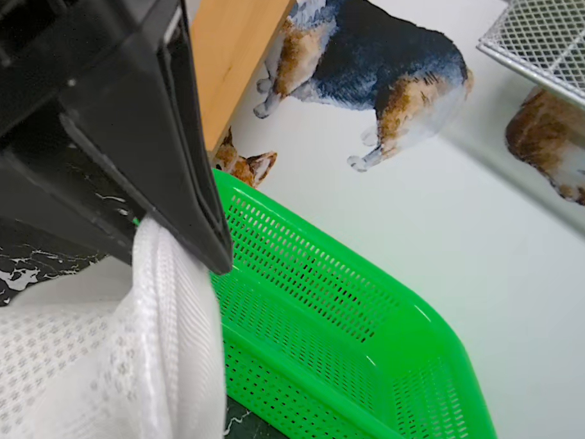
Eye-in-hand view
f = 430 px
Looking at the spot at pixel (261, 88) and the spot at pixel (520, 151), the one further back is the spot at pixel (261, 88).
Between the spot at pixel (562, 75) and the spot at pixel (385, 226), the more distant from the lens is the spot at pixel (385, 226).
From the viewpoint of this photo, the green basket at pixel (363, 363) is 598 millimeters away.
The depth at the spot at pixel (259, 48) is 622 millimeters.
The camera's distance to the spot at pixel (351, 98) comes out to 675 millimeters.
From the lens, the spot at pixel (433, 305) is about 614 millimeters away.
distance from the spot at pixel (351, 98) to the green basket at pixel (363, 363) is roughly 341 millimeters
